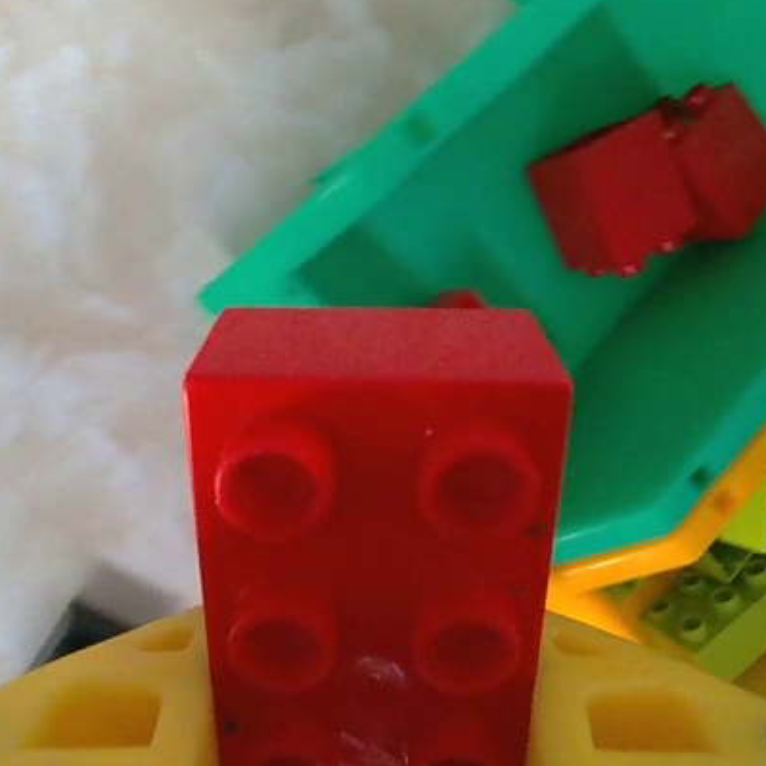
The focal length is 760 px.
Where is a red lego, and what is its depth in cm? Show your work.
Pixel: (380, 447)
Endpoints: (202, 568), (546, 568)
Size in the image = 546 - 202 = 344 px
Real size ≈ 2.7 cm
Distance from the camera = focal length × real size / size in the image = 760 × 2.7 / 344 = 6.0 cm
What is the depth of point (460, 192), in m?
0.244
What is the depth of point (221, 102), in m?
0.221
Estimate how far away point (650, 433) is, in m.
0.209
